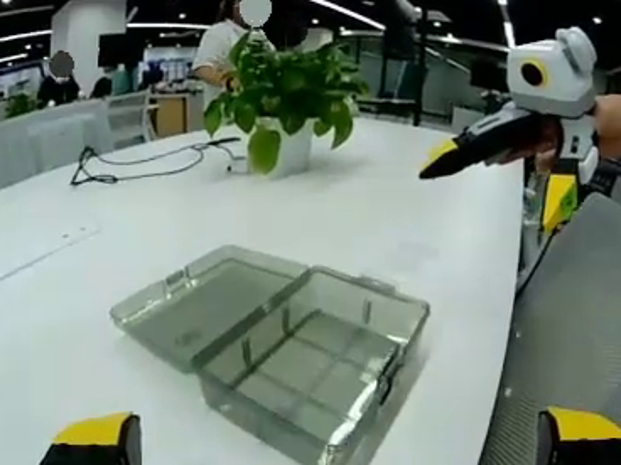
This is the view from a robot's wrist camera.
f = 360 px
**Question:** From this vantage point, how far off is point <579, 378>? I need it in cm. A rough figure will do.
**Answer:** 19

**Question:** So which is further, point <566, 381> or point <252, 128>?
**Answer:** point <252, 128>

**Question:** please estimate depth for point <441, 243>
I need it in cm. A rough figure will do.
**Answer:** 50

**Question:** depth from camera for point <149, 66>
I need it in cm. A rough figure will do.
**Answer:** 472

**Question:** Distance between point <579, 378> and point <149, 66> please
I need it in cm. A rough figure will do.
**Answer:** 594

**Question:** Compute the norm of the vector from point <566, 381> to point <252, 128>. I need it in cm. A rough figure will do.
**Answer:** 68

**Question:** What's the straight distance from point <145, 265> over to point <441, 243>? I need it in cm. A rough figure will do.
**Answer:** 41

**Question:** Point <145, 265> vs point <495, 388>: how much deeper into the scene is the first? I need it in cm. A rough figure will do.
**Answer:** 16

